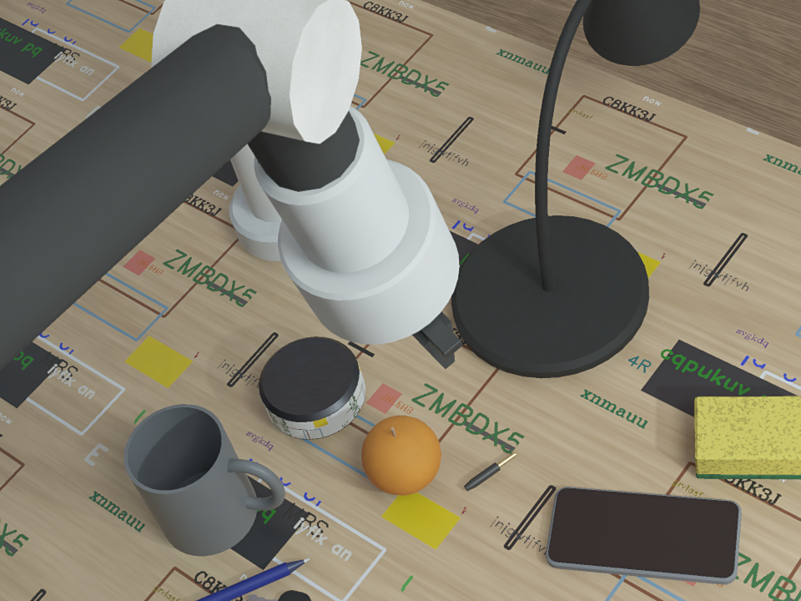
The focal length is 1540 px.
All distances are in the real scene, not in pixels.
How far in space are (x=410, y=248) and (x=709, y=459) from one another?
48.6 cm

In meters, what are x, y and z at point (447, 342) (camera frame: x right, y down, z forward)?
(0.024, 0.022, 0.787)

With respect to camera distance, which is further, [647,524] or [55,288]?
[647,524]

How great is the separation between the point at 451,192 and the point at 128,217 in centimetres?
87.5

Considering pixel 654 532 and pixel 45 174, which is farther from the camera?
pixel 654 532

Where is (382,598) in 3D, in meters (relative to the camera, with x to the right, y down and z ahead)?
(-0.014, 0.226, 1.172)

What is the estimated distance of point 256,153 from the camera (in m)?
0.688

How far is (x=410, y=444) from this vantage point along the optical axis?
1.185 meters

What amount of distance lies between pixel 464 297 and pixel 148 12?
0.552m

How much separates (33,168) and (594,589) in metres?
0.714

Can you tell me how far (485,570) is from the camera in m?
1.171

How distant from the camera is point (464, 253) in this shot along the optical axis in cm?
136.3

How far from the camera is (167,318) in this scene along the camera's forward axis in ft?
4.522

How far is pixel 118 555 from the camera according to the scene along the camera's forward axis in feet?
4.057

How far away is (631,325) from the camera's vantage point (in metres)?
1.265

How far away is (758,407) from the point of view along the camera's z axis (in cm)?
117.8

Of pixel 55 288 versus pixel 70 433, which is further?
pixel 70 433
